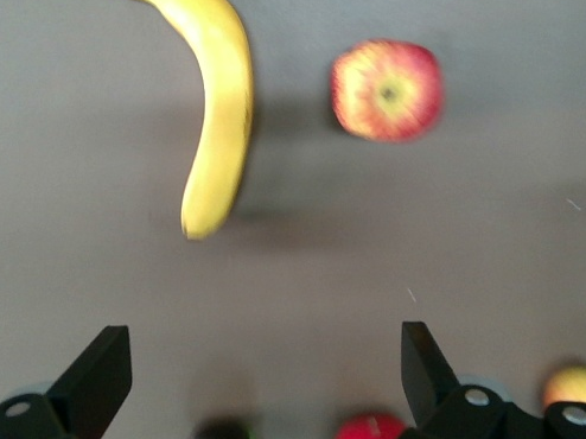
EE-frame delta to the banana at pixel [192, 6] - left by 5.9 cm / up by 15.1 cm / forward by 15.1 cm
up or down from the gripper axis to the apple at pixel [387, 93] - up
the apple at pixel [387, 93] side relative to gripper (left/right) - right
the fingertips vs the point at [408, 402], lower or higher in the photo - higher
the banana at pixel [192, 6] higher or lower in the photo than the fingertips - higher
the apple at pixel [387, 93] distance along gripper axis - 12.5 cm
